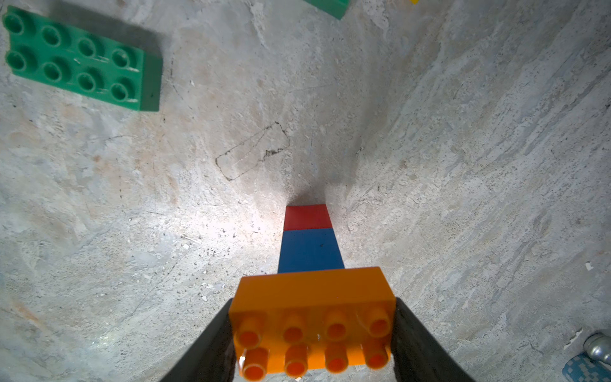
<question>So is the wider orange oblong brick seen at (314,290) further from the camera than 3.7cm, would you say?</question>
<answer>Yes.</answer>
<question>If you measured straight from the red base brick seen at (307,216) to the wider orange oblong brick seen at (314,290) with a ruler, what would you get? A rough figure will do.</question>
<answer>approx 7cm</answer>
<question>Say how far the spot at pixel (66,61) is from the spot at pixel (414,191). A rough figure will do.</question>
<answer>Roughly 23cm in a straight line.</answer>
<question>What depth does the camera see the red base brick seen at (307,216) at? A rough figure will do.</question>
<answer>It's roughly 15cm from the lens.</answer>
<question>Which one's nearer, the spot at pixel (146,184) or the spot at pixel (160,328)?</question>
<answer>The spot at pixel (146,184) sits closer.</answer>
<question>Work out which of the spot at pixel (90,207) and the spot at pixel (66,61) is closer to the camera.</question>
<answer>Closer: the spot at pixel (66,61)</answer>
